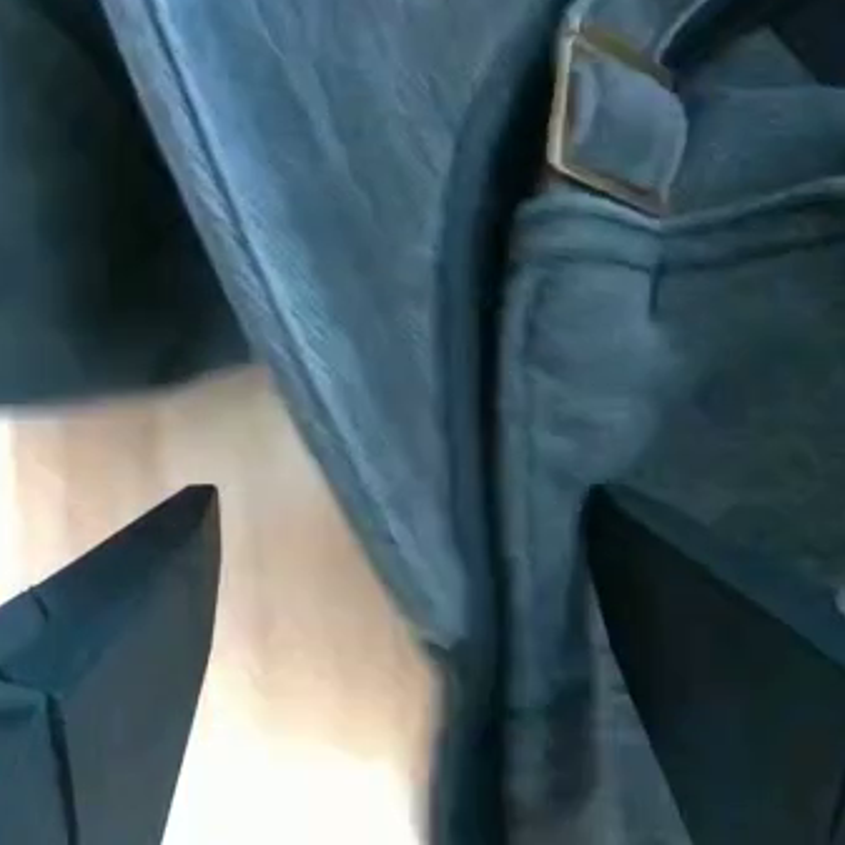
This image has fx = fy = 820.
lateral/vertical alignment correction for the brass buckle at (613,116)
(in cm) Answer in JSON. Positive means right and up. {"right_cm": 2.4, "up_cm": 5.3}
Looking down the gripper's axis, how far ahead of the tips is the brass buckle at (613,116)? (in cm) Answer in JSON. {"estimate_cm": 1.4}
